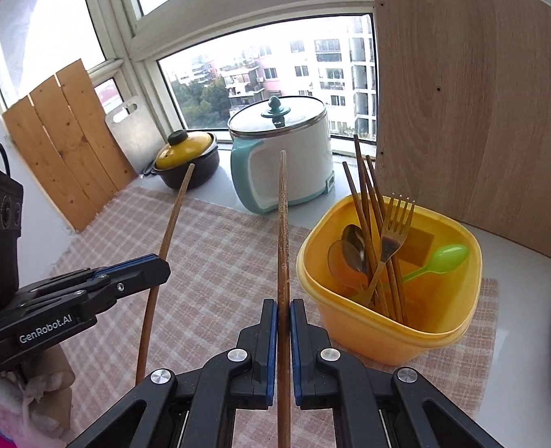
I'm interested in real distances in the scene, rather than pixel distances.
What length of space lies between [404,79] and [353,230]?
0.242m

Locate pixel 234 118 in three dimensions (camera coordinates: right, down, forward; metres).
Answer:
(-0.074, -0.188, 0.411)

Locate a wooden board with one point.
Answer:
(490, 115)

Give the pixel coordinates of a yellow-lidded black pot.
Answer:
(187, 159)

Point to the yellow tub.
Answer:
(369, 337)

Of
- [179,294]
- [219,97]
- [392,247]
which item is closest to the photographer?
[392,247]

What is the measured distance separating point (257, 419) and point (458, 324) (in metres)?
0.227

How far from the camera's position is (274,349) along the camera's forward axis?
0.083 metres

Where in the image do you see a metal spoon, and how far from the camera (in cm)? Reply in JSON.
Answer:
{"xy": [354, 244], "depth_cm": 23.4}

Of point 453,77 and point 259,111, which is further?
point 259,111

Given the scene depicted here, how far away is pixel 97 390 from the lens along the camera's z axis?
0.251 m

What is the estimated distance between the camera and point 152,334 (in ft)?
1.026

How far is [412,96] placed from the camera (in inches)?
11.11

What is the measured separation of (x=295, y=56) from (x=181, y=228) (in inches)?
16.81

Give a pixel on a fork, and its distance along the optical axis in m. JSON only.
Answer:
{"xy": [393, 232], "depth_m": 0.203}

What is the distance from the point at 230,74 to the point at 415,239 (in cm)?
57.7

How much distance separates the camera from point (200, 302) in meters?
0.338

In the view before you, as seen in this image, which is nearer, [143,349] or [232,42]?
[143,349]

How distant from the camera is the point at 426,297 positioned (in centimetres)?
23.9

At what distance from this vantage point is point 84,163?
1.761 feet

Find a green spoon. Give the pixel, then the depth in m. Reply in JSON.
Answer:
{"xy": [446, 258], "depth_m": 0.178}

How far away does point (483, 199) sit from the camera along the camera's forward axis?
291mm

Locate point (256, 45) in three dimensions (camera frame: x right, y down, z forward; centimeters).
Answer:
(-4.6, -40.3, 45.4)
